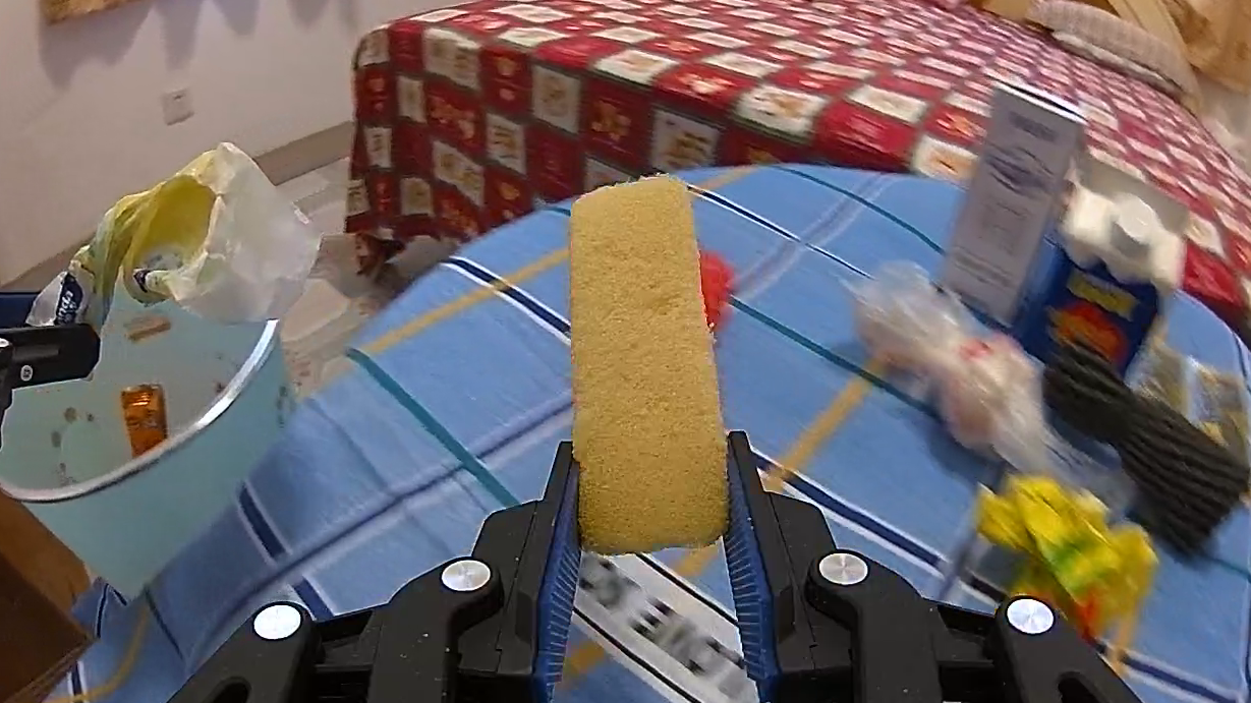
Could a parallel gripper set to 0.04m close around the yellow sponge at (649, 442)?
Yes.
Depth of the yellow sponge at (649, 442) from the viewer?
Roughly 0.11m.
